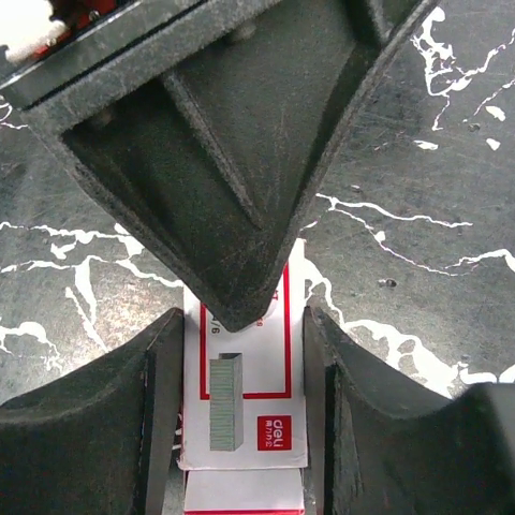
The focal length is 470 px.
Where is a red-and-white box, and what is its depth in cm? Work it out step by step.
Position in the image: (223, 493)
Opposite edges: (186, 491), (303, 491)
Span in pixels = 303 − 186 = 117 px
Real span ≈ 3.6 cm
Distance = focal length × real span / span in pixels = 470 × 3.6 / 117 = 14.5 cm
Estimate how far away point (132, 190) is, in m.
0.09
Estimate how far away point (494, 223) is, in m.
0.16
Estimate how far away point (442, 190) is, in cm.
16.2
